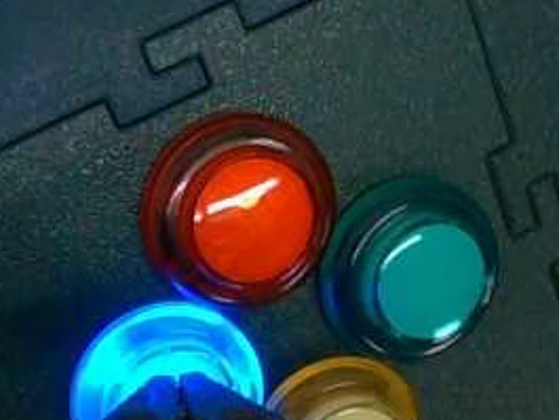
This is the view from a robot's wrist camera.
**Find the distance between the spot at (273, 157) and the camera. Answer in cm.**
14.5 cm

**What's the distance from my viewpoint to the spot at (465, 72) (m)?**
0.162 m

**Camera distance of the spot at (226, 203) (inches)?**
5.6 in

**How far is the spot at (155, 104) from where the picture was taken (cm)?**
14.3 cm

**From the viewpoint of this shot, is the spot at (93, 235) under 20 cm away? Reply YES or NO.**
YES

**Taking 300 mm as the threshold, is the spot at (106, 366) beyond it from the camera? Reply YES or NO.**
NO

